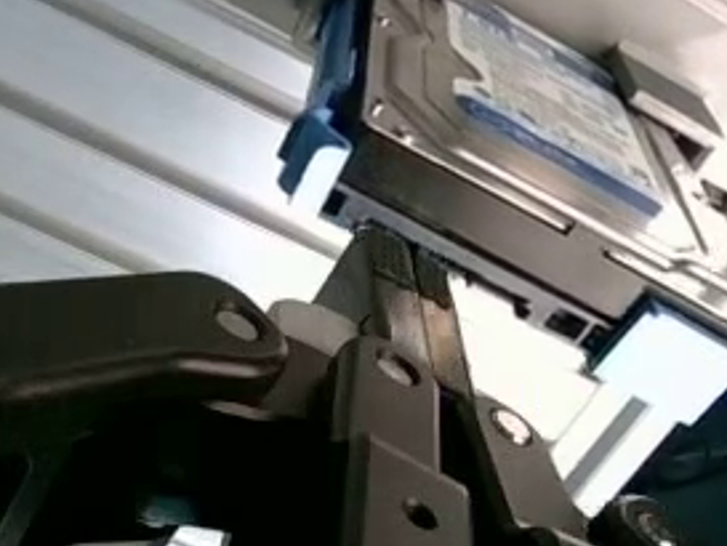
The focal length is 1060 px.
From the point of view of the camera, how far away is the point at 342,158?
0.634ft

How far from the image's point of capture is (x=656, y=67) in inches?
13.42

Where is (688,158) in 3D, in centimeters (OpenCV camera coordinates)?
(9.6, -3.3, 31.9)

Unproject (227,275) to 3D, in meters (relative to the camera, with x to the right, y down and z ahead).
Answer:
(-0.051, 0.001, 0.392)

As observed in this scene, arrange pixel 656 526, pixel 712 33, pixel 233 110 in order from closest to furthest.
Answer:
pixel 656 526 < pixel 712 33 < pixel 233 110

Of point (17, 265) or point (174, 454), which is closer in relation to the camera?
point (174, 454)

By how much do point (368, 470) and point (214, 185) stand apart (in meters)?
0.288

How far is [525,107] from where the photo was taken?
25.7 centimetres

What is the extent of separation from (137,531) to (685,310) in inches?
5.57

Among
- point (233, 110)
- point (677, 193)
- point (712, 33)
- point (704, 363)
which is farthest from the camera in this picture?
point (233, 110)

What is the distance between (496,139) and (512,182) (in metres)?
0.019

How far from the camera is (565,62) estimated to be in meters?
0.315

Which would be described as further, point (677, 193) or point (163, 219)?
point (163, 219)

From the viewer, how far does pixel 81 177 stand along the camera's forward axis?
0.375 m

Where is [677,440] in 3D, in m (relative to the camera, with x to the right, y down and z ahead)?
(0.420, 0.225, 1.411)

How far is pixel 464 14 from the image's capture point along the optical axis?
0.979 ft

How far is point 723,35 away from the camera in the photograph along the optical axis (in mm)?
340

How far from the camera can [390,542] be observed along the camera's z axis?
0.088 metres

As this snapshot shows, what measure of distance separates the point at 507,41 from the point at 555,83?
21 mm

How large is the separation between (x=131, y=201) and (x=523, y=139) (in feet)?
0.612

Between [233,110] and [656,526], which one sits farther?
[233,110]

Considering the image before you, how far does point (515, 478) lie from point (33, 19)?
284 millimetres

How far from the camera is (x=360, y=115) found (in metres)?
0.202
